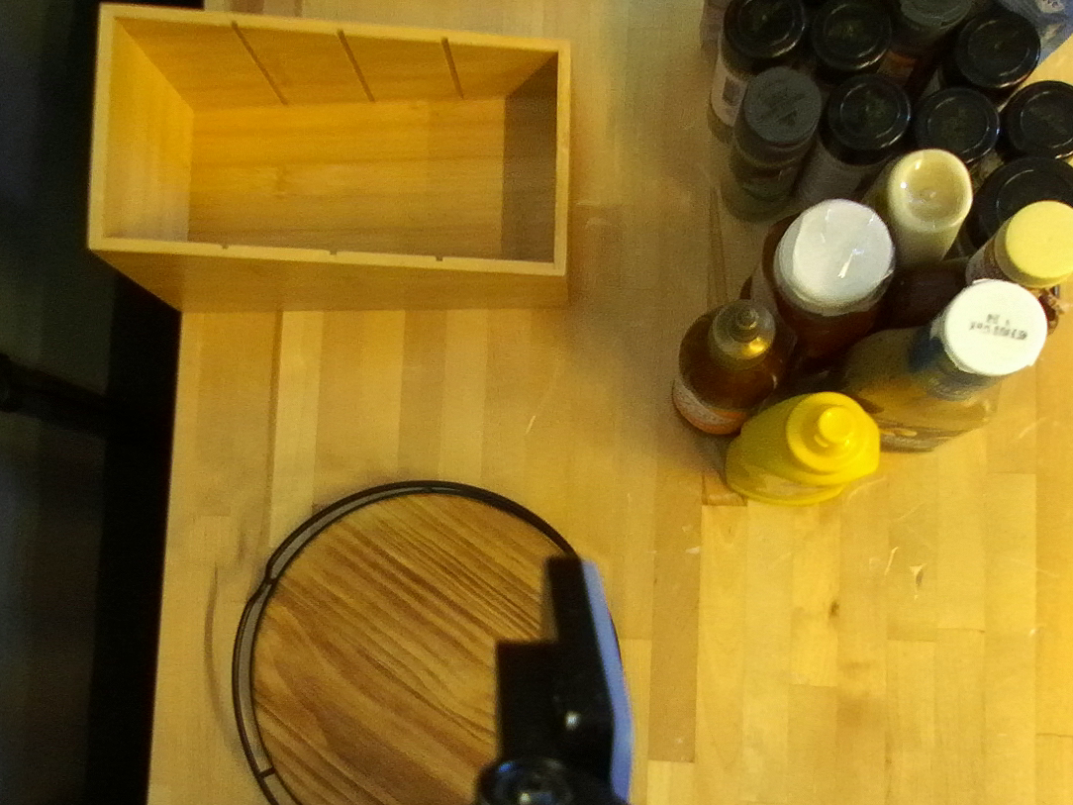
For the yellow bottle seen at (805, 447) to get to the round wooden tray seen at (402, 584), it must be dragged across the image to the left.
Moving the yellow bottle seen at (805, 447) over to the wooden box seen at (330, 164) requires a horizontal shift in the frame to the left.
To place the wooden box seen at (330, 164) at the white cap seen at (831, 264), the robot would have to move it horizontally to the right in the image.
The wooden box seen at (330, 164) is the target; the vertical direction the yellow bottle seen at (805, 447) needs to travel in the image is up.
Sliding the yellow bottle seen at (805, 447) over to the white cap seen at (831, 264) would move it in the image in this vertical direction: up.
